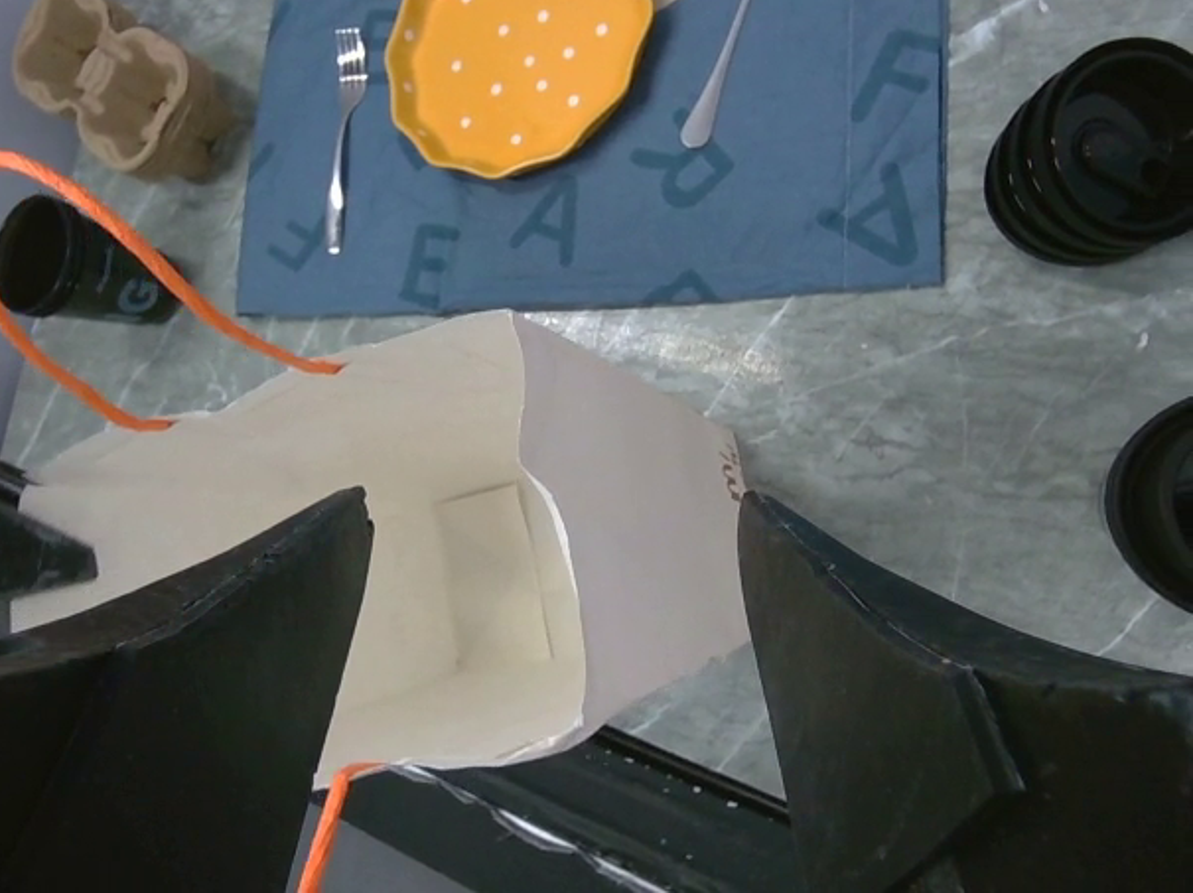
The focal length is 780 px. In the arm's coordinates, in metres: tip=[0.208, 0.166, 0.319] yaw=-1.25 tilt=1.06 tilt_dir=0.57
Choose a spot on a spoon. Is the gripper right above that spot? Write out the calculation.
Spoon: at (695, 133)
Spot straight below the gripper: (801, 516)
Offset right in the picture ≈ -0.053 m
Offset up in the picture ≈ 0.233 m
Picture right, in the arm's axes = (cos(yaw), sin(yaw)) = (cos(-1.25), sin(-1.25)) = (0.315, -0.949)
Picture up, in the arm's axes = (-sin(yaw), cos(yaw)) = (0.949, 0.315)
Move = offset right × picture right + offset up × picture up = -0.053 × (0.315, -0.949) + 0.233 × (0.949, 0.315) = (0.204, 0.124) m
Goal = tip + move = (0.208, 0.166) + (0.204, 0.124) = (0.412, 0.290) m
Distance to move = √(0.204² + 0.124²) = 0.239 m
Lined up (within 0.02 m)? 0.239 ≥ 0.02, so no
